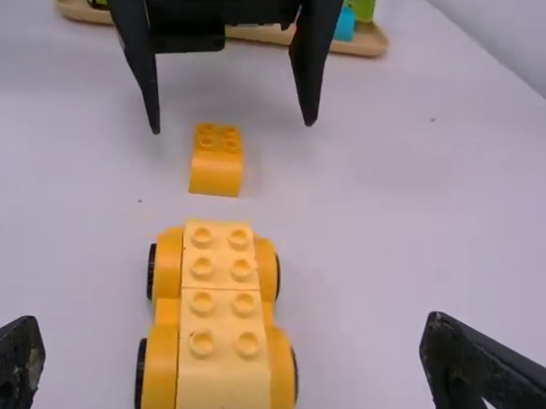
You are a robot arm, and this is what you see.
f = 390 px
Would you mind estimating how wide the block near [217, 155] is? About 3.2 cm.
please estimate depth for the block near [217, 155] About 24.3 cm.
